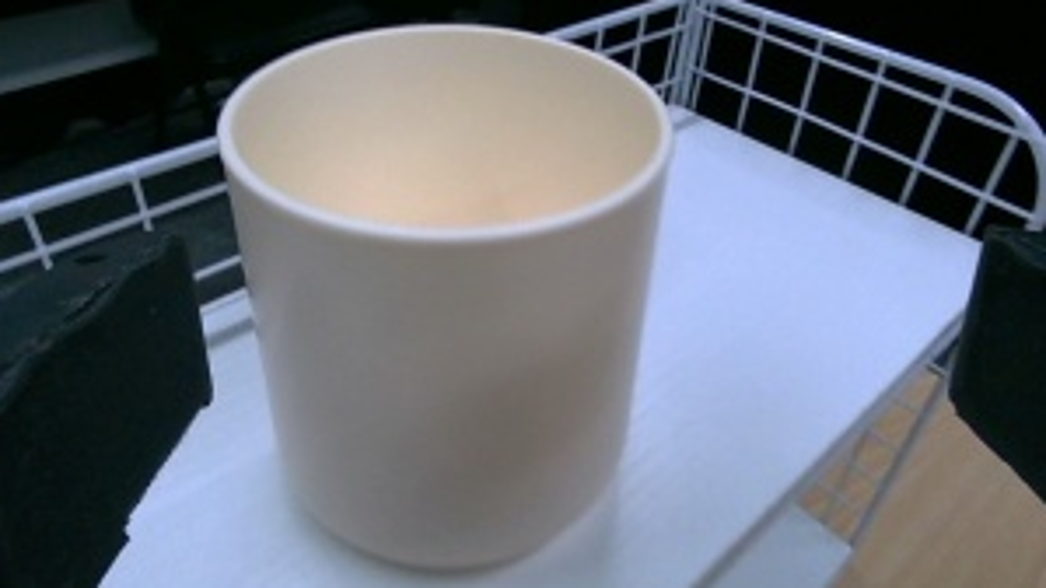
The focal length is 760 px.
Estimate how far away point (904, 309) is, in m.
0.239
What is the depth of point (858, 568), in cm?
38.9
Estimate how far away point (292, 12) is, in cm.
181.1
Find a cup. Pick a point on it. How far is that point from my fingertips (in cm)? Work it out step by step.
Where the fingertips would meet: pixel (592, 283), depth ≈ 11.2 cm
Cup: pixel (446, 152), depth ≈ 18.0 cm
Ahead = object depth − fingertip depth = 18.0 − 11.2 = 6.8 cm
Right of the fingertips ≈ -2.9 cm
Down from the fingertips ≈ -3.0 cm
Straight-line distance = √(ahead² + right² + down²) = √(6.8² + (-2.9)² + (-3.0)²) = 8.0 cm
